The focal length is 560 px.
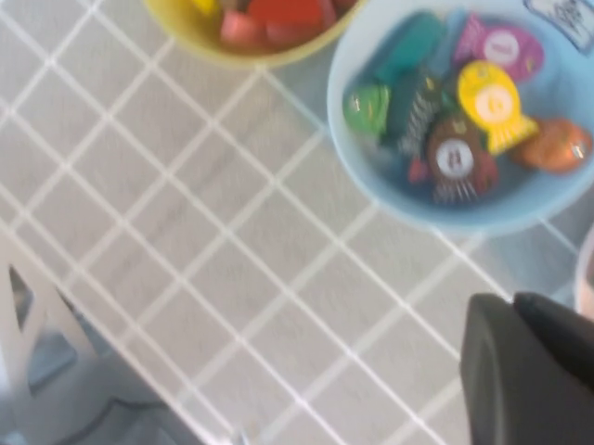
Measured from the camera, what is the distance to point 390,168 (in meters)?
0.273

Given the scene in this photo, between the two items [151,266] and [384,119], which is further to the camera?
[151,266]

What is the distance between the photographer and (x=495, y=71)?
248 millimetres

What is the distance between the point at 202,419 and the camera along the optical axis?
12.57 inches

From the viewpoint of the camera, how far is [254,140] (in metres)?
0.304

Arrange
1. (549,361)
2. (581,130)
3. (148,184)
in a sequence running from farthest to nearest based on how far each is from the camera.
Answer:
(148,184)
(581,130)
(549,361)

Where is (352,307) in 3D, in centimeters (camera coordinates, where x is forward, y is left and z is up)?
(29.8, -3.3, -4.2)

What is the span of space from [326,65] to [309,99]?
0.064 feet

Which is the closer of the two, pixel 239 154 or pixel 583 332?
pixel 583 332

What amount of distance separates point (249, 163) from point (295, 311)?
0.277 feet

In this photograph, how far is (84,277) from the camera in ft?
1.083

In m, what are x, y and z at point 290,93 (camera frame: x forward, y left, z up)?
(0.299, -0.001, 0.073)

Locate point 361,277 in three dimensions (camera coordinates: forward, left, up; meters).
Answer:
(0.296, -0.038, -0.026)

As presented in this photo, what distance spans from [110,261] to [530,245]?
0.227 meters

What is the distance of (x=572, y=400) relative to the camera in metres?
0.074

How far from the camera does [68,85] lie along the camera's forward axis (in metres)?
0.326

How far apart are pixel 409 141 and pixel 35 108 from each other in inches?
8.61

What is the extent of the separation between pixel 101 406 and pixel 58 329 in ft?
0.178

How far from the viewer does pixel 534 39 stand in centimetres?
25.6

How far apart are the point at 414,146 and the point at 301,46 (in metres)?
0.073

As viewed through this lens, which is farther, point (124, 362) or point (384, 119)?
point (124, 362)

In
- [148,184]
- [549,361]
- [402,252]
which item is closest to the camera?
[549,361]

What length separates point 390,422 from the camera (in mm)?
297
